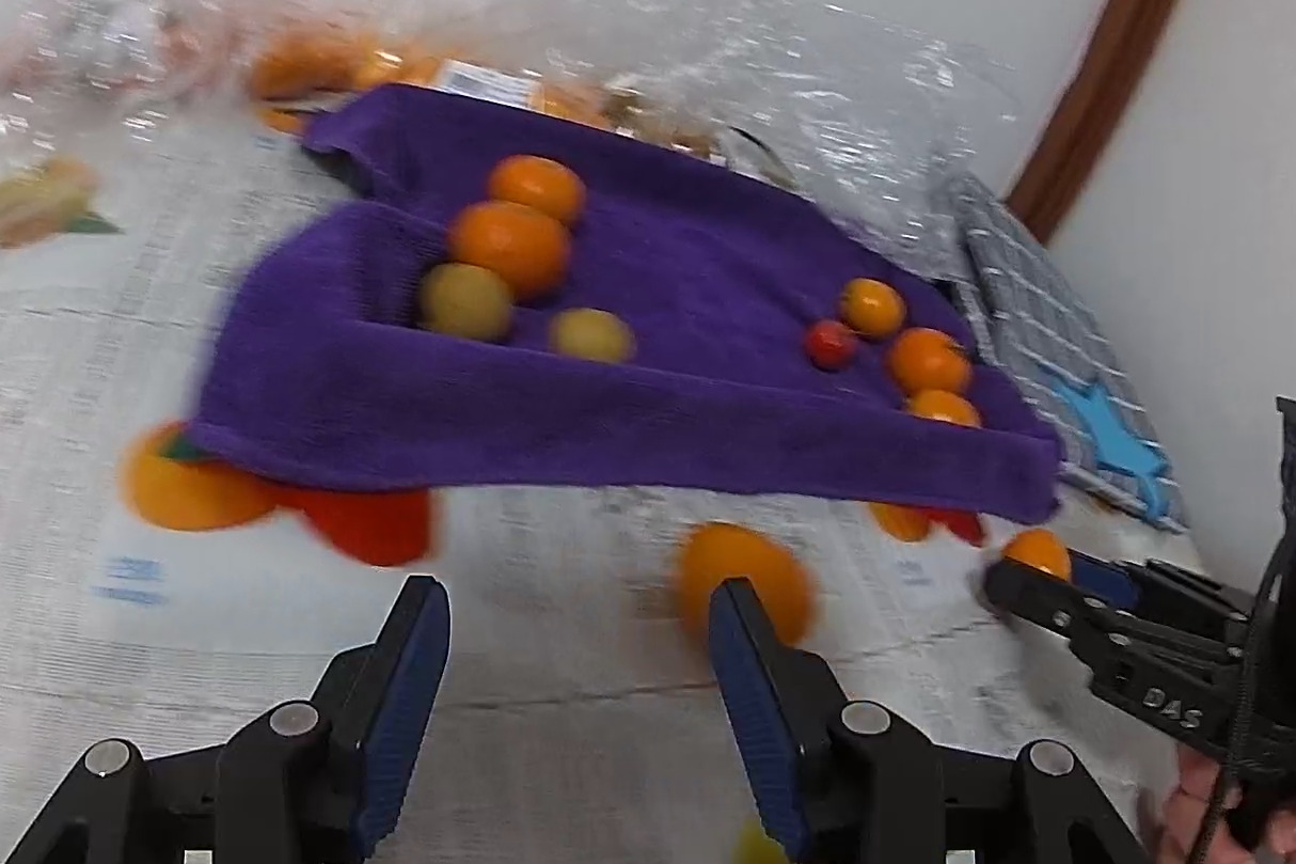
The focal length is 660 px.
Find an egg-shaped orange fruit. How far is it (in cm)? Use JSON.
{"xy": [538, 183], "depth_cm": 26.5}
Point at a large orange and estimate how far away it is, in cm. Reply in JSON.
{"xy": [521, 245], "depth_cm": 22.1}
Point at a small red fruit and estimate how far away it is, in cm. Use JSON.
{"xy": [830, 342], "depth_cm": 28.2}
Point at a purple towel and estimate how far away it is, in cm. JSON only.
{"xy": [325, 390], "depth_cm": 14.8}
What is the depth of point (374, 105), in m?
0.26
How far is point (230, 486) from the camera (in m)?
0.14
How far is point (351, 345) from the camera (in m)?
0.15
